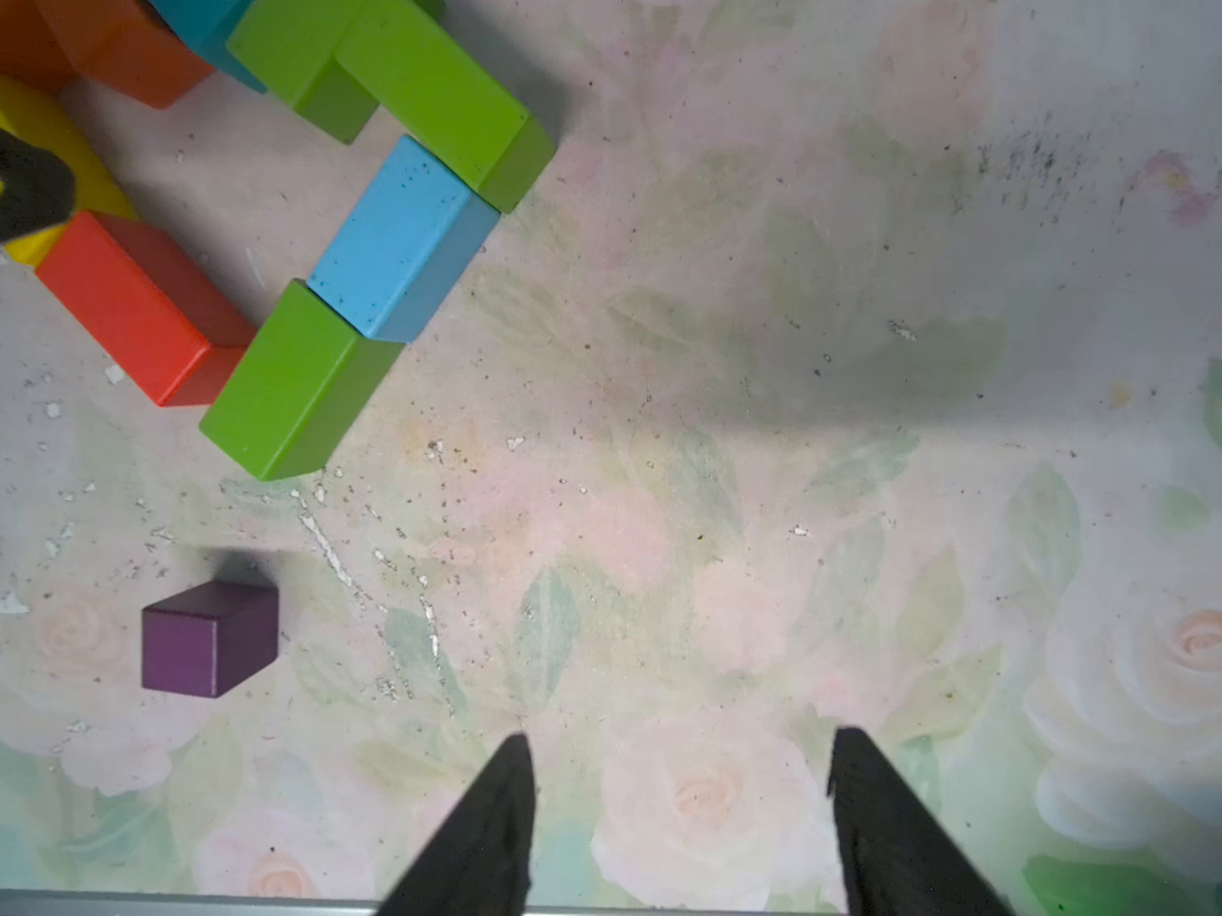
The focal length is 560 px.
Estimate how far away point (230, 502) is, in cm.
22.8
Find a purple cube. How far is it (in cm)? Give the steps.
Pixel: (210, 638)
Edges: (210, 581), (210, 697)
Size in the image = 697 − 581 = 116 px
Real size ≈ 4.1 cm
Distance = focal length × real size / size in the image = 560 × 4.1 / 116 = 19.8 cm
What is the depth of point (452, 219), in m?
0.187
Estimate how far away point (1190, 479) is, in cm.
20.9
